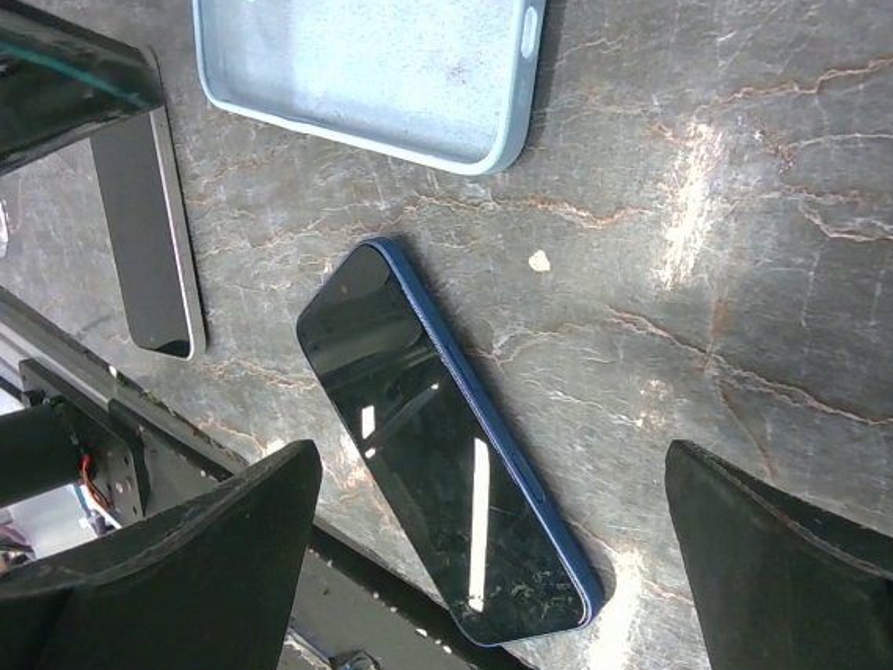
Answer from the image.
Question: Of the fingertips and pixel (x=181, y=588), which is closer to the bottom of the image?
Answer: Pixel (x=181, y=588)

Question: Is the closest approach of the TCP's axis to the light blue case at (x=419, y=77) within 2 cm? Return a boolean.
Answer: False

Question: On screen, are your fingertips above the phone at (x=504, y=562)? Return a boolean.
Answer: True

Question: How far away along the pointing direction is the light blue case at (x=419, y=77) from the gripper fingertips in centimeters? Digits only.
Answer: 10.7

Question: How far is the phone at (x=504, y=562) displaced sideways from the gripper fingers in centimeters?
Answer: right by 0.4

